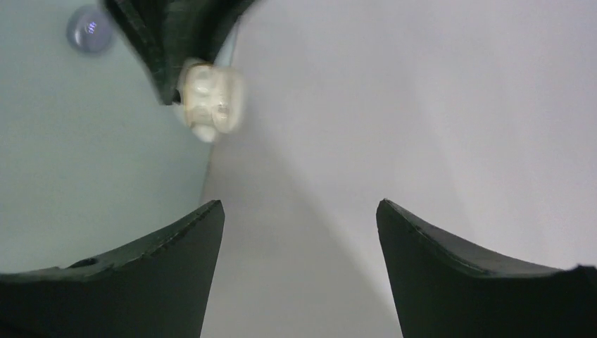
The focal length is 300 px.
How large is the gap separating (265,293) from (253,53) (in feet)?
1.904

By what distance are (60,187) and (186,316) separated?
0.434 metres

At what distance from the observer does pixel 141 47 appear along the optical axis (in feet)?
0.659

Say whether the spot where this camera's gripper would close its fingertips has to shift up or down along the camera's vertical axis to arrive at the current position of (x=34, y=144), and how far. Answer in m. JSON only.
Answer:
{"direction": "up", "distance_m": 0.049}

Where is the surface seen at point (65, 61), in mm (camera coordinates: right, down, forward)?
(-306, -141, 389)

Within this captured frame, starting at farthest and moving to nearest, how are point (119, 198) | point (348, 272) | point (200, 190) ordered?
point (200, 190), point (348, 272), point (119, 198)

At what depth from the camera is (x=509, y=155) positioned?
546 mm

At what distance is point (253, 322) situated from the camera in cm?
70.1

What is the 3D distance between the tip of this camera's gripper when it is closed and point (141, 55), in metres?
0.156

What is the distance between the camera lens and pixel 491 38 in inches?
22.61

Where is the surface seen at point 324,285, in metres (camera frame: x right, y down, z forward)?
(0.052, 0.251, 0.658)

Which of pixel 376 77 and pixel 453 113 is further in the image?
pixel 376 77

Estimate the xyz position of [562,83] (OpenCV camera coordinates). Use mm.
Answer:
(457, -152, 525)

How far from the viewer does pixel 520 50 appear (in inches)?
21.75

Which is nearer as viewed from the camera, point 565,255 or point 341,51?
point 565,255

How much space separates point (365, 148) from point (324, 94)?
0.156m

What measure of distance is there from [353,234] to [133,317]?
606 mm

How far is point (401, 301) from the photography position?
0.118 m

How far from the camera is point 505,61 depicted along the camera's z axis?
0.561m

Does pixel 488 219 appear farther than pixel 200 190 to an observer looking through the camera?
No

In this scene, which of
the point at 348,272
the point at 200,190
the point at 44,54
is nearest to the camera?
the point at 44,54

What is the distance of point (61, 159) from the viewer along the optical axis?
1.345ft

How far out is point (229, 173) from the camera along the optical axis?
2.450 ft

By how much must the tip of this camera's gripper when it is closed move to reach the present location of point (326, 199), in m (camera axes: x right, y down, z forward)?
(0.056, 0.048, 0.521)

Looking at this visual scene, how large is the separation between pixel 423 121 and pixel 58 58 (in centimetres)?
60.6

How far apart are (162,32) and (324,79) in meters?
0.537

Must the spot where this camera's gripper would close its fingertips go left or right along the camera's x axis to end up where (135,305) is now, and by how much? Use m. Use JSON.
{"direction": "left", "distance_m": 0.038}
